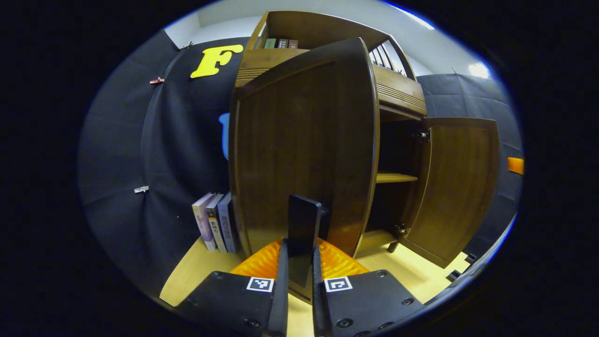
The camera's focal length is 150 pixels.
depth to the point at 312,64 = 6.7 cm
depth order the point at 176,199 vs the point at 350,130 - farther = the point at 176,199
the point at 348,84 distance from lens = 6.0 cm
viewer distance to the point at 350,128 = 6.5 cm
